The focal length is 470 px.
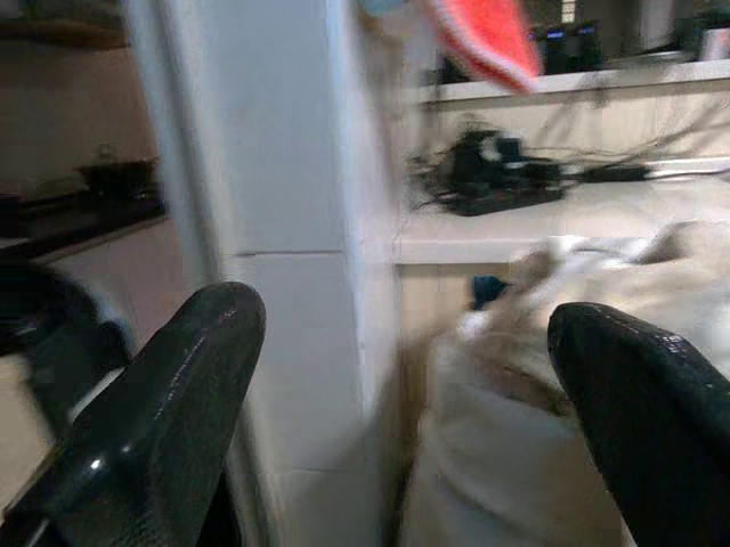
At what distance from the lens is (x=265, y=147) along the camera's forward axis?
1.332 feet

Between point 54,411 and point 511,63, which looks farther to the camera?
point 511,63

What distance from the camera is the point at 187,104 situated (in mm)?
395

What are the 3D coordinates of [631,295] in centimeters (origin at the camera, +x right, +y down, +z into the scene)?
(16.8, 1.2, 29.2)

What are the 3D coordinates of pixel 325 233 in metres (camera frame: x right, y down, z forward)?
(-0.038, -0.040, 0.423)

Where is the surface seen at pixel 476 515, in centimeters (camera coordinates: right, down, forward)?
(8.4, 18.6, 35.8)

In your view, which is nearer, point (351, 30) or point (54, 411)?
point (54, 411)

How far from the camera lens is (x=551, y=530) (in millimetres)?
312

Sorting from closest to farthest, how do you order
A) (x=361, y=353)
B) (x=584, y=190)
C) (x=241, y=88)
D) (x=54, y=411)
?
(x=54, y=411)
(x=241, y=88)
(x=361, y=353)
(x=584, y=190)

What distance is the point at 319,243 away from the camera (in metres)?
0.43

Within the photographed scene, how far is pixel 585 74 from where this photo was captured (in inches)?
36.62

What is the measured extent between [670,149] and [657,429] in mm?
1098

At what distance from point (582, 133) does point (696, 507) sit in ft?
3.47

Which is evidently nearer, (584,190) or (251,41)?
(251,41)

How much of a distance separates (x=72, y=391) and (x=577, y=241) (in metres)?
0.45

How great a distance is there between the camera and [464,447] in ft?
1.23

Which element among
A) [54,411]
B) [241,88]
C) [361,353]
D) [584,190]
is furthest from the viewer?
[584,190]

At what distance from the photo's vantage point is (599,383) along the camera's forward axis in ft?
0.27

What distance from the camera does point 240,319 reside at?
87 mm

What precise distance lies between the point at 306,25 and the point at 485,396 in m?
0.33

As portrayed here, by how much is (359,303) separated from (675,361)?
38.3 cm

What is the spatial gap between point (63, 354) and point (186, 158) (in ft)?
0.62

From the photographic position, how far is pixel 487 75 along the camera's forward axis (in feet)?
1.71
